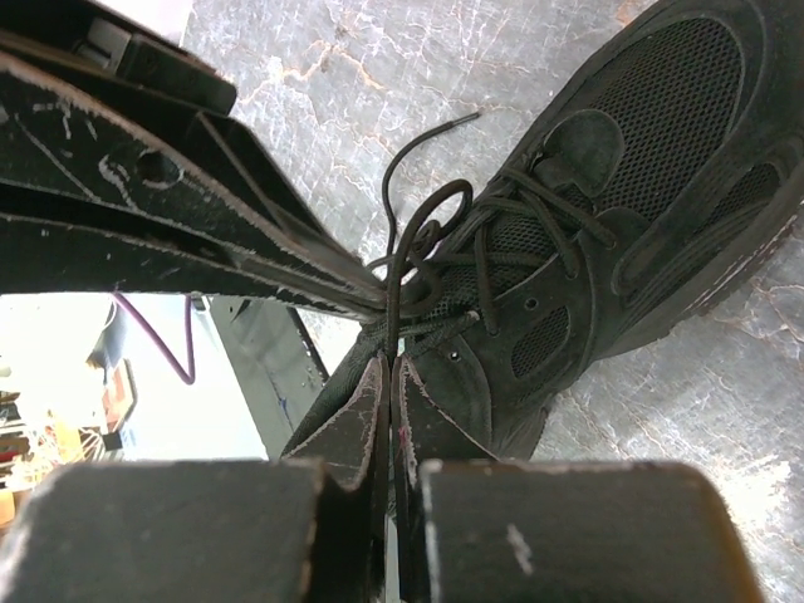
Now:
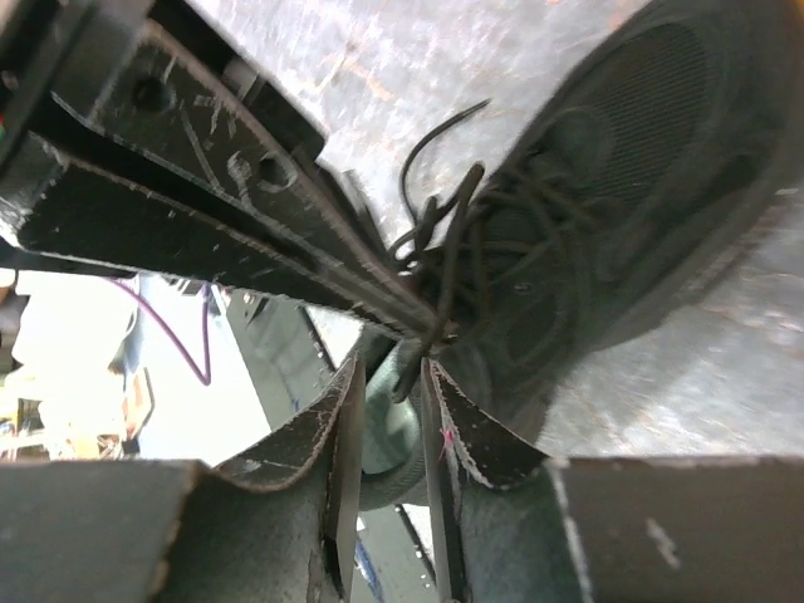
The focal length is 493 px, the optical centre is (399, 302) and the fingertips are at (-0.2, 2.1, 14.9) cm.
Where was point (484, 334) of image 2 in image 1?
[487, 350]
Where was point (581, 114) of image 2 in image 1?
[591, 117]
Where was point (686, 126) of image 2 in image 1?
[708, 132]
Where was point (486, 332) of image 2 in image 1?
[490, 348]
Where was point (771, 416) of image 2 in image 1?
[778, 431]
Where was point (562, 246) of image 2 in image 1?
[573, 259]
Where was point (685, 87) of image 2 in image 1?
[709, 90]
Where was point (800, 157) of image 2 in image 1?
out of view
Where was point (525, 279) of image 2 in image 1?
[532, 293]
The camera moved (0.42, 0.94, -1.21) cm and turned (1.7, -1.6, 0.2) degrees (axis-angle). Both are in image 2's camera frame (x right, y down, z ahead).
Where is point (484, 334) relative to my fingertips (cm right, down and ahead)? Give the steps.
Same point in image 1: (487, 350)
Lens distortion: small
Without the rotation = (487, 350) rotated by (-1.7, 1.6, -0.2) degrees = (502, 365)
Parallax in y = 365 − 334 = 31 px
Pixels from centre = 365 − 302 = 63 px
Depth = (focal length × move down − pixels from centre × move ahead) / parallax = (493 × 0.94 − 63 × (-1.21)) / 31 = (463.42 − (-76.23)) / 31 = 539.65 / 31 = 17.4 cm
Right of the camera = (x − centre x) × depth / focal length = (484 − 399) × 17.4 / 493 = 3.0 cm
Down from the camera = (y − centre y) × depth / focal length = (334 − 302) × 17.4 / 493 = 1.1 cm
Offset = (right, down, depth) − fingertips = (3.0, 1.1, 17.4) − (-0.2, 2.1, 14.9) = (3.2, -1.0, 2.5) cm
Is that point where the fingertips would close? no
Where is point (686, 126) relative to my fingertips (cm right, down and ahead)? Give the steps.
Same point in image 1: (708, 132)
Lens distortion: small
Without the rotation = (708, 132) rotated by (-1.7, 1.6, -0.2) degrees = (724, 144)
Parallax in x = 724 − 686 = 38 px
Pixels from centre = 724 − 399 = 325 px
Depth = (focal length × move right − pixels from centre × move ahead) / parallax = (493 × 0.42 − 325 × (-1.21)) / 38 = (207.06 − (-393.25)) / 38 = 600.31 / 38 = 15.8 cm
Right of the camera = (x − centre x) × depth / focal length = (686 − 399) × 15.8 / 493 = 9.2 cm
Down from the camera = (y − centre y) × depth / focal length = (126 − 302) × 15.8 / 493 = -5.6 cm
Offset = (right, down, depth) − fingertips = (9.2, -5.6, 15.8) − (-0.2, 2.1, 14.9) = (9.4, -7.7, 0.9) cm
Is that point where the fingertips would close? no
